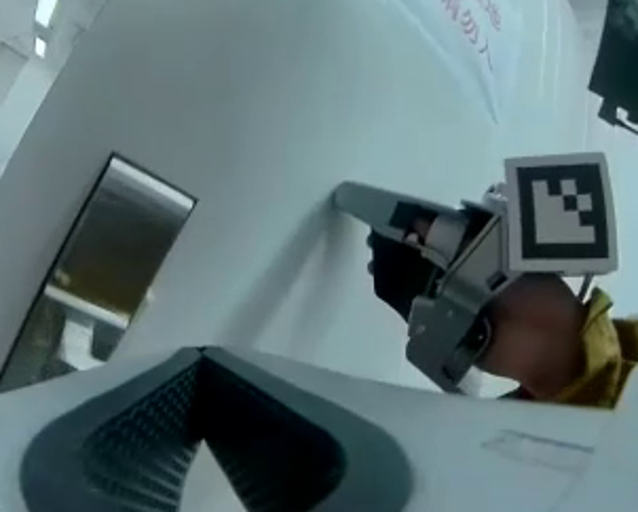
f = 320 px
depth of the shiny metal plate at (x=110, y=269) The camera is 179 millimetres from the shiny metal plate at (x=110, y=269).
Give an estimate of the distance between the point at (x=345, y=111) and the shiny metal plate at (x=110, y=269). ~232 millimetres
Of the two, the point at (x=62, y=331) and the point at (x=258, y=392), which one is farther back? The point at (x=62, y=331) lies farther out.
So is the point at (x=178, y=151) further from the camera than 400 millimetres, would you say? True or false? False
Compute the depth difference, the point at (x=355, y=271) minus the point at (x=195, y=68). That's about 135 millimetres.
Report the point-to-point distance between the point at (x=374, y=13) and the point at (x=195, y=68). I'd say 195 millimetres.
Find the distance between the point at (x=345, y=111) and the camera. Depth: 272 millimetres.
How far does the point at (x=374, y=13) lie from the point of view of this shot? Estimated at 271 millimetres.
